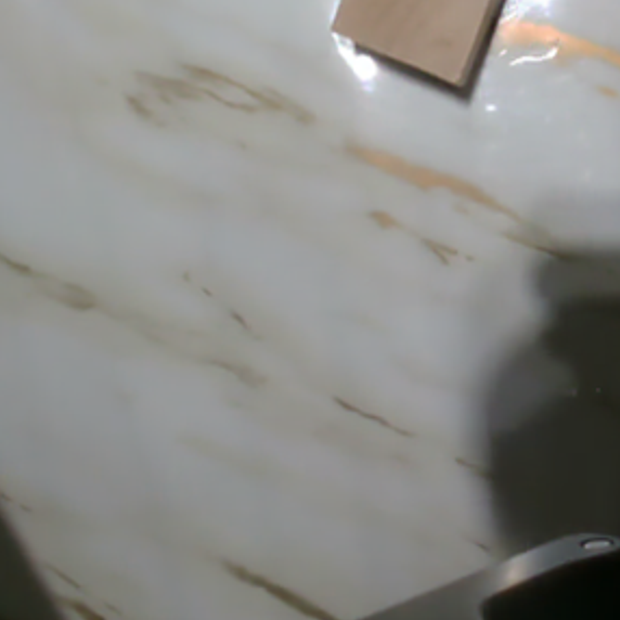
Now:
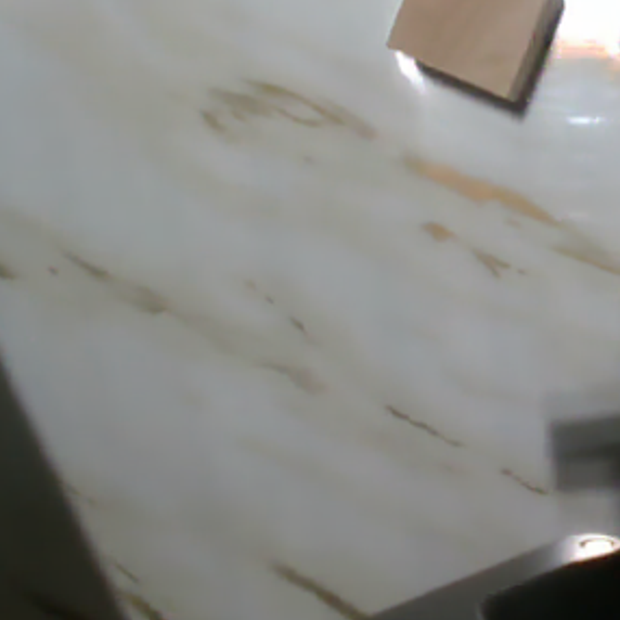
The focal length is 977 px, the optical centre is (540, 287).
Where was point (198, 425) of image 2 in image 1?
[134, 424]
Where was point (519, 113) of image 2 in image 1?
[465, 98]
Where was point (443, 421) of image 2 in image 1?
[392, 412]
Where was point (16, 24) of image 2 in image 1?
out of view
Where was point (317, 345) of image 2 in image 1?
[259, 339]
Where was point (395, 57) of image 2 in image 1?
[334, 41]
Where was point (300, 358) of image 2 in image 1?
[241, 352]
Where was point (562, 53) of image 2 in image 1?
[507, 37]
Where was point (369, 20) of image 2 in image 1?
[304, 4]
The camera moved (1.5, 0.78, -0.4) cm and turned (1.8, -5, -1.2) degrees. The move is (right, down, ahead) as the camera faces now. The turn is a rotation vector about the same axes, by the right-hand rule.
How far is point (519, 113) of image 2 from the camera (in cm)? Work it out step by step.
In image 1: (465, 98)
Lens distortion: small
With the camera's turn undone = (465, 98) rotated by (-1.8, 5, 1.2) degrees = (554, 130)
Shift in x = 554 − 519 = 35 px
Pixels from centre = 554 − 540 = 14 px
Depth = (focal length × move right − pixels from centre × move ahead) ÷ shift = (977 × 1.5 − 14 × (-0.4)) ÷ 35 = (1465.5 − (-5.6)) ÷ 35 = 1471.1 ÷ 35 = 42.0 cm
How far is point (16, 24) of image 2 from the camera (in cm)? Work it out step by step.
In image 1: out of view, so can't triangulate
Estimated depth ≈ 42.2 cm
